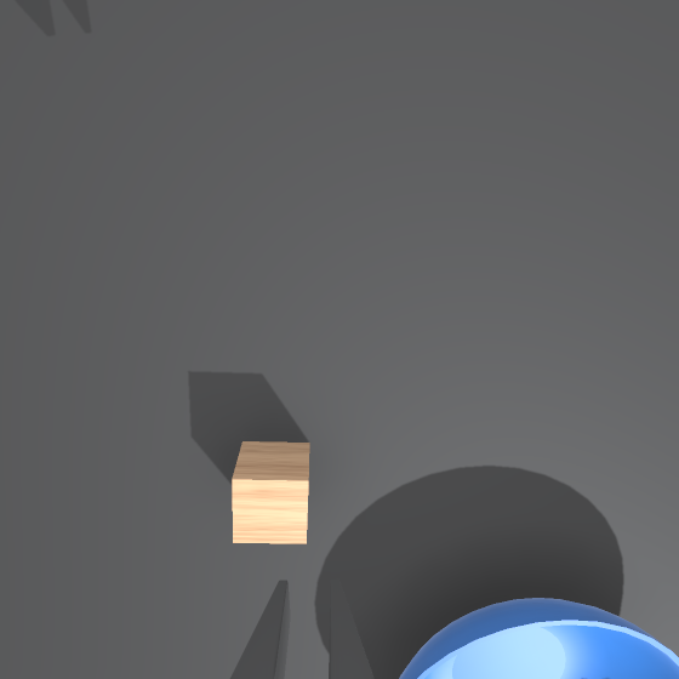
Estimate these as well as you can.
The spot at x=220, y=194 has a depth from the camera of 22.6 cm.
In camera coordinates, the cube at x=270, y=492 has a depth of 23.4 cm.
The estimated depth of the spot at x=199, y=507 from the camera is 27.6 cm.
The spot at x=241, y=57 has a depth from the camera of 21.0 cm.
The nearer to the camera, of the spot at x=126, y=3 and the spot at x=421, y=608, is the spot at x=126, y=3.
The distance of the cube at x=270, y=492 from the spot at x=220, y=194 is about 13.8 cm.
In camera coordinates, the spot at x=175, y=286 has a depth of 23.8 cm.
